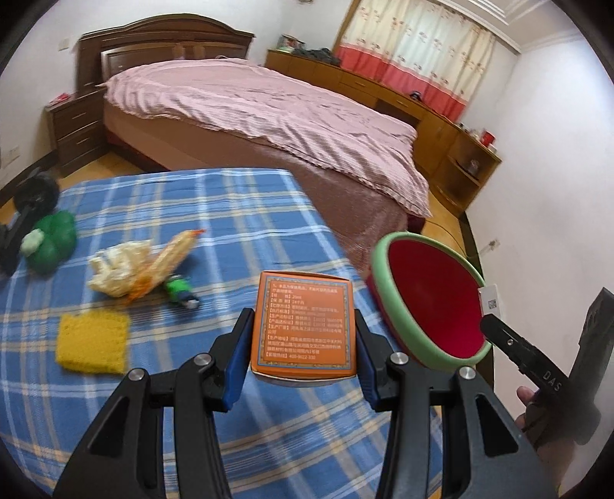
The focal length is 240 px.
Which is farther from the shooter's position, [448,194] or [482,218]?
[448,194]

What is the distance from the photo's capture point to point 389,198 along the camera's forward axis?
709 millimetres

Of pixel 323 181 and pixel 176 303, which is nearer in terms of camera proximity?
pixel 176 303

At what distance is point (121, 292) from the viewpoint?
16.9 centimetres

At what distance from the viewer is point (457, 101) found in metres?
2.104

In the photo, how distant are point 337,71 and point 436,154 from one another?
159.9 cm

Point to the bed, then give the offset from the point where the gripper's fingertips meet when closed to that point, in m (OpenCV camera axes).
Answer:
(269,111), offset (-0.141, -0.605, 0.687)

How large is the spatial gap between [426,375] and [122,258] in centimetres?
24.3

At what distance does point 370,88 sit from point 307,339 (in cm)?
313.8

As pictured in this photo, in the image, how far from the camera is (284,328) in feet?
0.313

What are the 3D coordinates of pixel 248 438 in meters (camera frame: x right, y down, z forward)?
(-0.045, 0.149, 0.144)

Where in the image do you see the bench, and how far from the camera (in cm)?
[238,215], 31.1 cm

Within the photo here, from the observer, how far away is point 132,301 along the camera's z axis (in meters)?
0.186

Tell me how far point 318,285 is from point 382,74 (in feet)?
11.122

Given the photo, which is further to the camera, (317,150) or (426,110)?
(426,110)

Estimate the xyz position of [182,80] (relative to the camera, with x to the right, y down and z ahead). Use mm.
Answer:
(-772, -1100, 1047)

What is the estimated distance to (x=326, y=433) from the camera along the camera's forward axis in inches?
6.37

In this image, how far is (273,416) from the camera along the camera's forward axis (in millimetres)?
163

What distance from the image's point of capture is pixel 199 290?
22.2 centimetres
